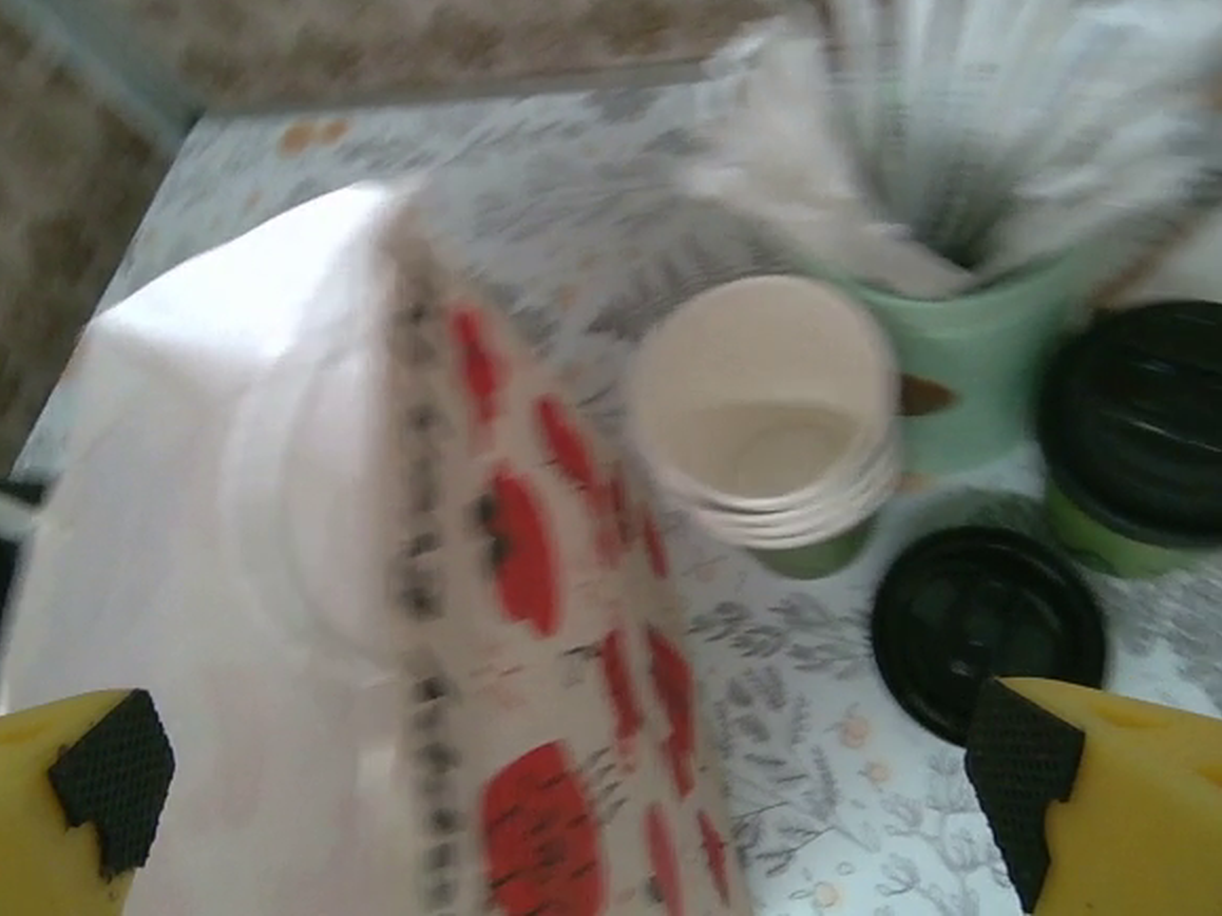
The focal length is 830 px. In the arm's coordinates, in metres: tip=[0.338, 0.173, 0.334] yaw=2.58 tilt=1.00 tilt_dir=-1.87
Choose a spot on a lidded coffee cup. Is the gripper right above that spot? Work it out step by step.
Lidded coffee cup: at (1147, 431)
Where the gripper would land: (840, 823)
Error right in the image ~ 0.125 m
Error up in the image ~ 0.105 m
Image right, in the arm's axes = (cos(yaw), sin(yaw)) = (cos(2.58), sin(2.58)) = (-0.846, 0.533)
Image up, in the arm's axes = (-sin(yaw), cos(yaw)) = (-0.533, -0.846)
Move = error right * image right + error up * image up = 0.125 * (-0.846, 0.533) + 0.105 * (-0.533, -0.846) = (-0.162, -0.022) m
Target = tip + move = (0.338, 0.173) + (-0.162, -0.022) = (0.176, 0.151) m
Length of the move = sqrt((-0.162)**2 + (-0.022)**2) = 0.163 m
Lined up (within 0.02 m)? 0.163 >= 0.02, so no
